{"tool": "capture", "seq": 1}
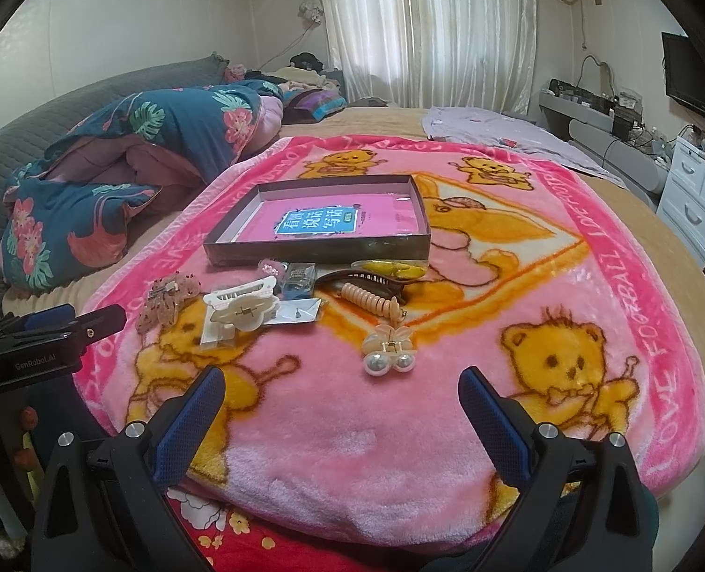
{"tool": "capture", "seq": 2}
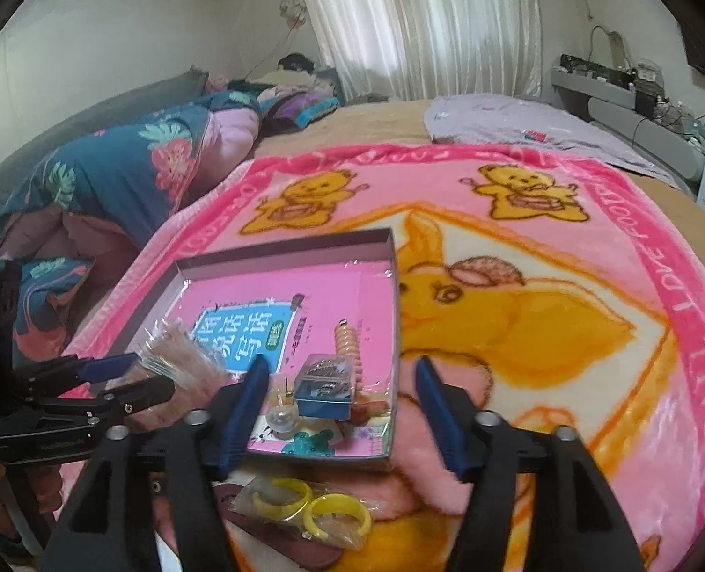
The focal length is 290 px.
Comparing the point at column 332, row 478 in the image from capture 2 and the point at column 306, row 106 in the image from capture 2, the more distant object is the point at column 306, row 106 in the image from capture 2.
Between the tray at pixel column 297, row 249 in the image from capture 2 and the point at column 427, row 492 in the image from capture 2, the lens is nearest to the point at column 427, row 492 in the image from capture 2.
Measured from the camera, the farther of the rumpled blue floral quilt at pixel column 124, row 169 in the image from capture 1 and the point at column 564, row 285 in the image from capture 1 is the rumpled blue floral quilt at pixel column 124, row 169 in the image from capture 1.
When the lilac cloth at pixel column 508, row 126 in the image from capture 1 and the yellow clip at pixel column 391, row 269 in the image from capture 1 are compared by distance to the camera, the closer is the yellow clip.
